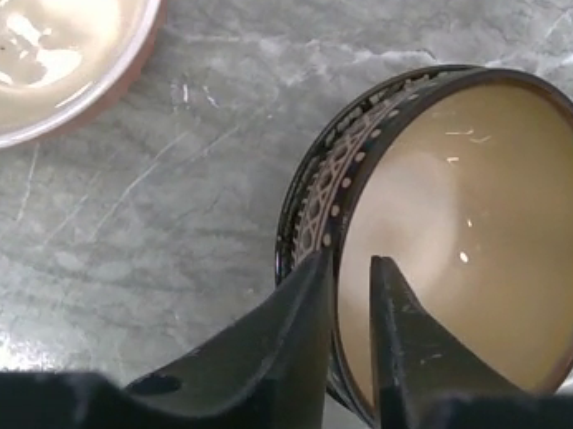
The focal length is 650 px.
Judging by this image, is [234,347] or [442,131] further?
[442,131]

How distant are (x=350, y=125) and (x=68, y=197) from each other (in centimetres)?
10.7

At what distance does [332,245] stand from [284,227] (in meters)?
0.035

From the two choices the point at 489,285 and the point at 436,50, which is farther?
the point at 436,50

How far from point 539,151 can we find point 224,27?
0.118 m

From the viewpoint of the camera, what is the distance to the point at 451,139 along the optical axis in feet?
0.681

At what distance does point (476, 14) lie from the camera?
0.250 m

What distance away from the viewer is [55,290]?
0.234 metres

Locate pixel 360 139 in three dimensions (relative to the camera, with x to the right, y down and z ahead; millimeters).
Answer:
(19, -19, 162)

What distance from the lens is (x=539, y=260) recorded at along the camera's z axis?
8.35 inches

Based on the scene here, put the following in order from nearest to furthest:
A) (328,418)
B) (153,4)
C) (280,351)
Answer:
1. (280,351)
2. (153,4)
3. (328,418)

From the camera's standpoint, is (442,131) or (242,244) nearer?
(442,131)

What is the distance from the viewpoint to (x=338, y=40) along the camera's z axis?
0.793 feet

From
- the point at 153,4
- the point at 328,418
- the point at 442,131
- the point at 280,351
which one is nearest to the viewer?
the point at 280,351

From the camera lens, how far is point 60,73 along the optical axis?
0.221 m

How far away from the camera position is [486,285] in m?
0.223

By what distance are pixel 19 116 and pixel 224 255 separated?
81 mm

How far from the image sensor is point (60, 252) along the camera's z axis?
0.233 meters

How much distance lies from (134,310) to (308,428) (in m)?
0.137

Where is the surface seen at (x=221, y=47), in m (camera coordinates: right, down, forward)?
(-0.023, -0.060, 0.234)

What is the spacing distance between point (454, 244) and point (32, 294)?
0.146 metres

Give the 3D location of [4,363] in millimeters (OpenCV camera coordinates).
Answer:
(-94, 50, 234)

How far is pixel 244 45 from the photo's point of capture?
235 mm
